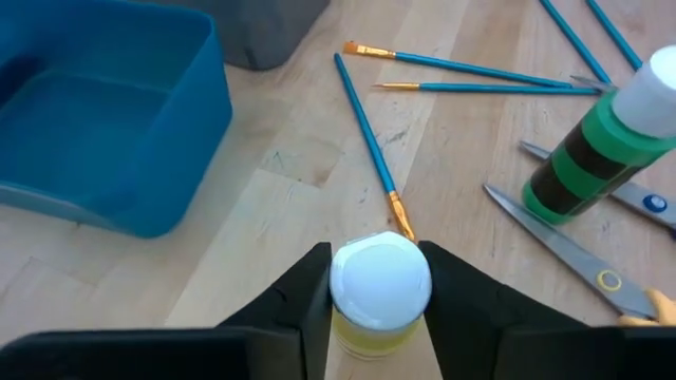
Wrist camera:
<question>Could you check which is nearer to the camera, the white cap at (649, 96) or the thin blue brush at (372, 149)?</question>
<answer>The white cap</answer>
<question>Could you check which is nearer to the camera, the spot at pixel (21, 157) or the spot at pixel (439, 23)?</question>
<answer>The spot at pixel (21, 157)</answer>
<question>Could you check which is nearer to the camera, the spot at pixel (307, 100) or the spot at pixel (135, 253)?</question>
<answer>The spot at pixel (135, 253)</answer>
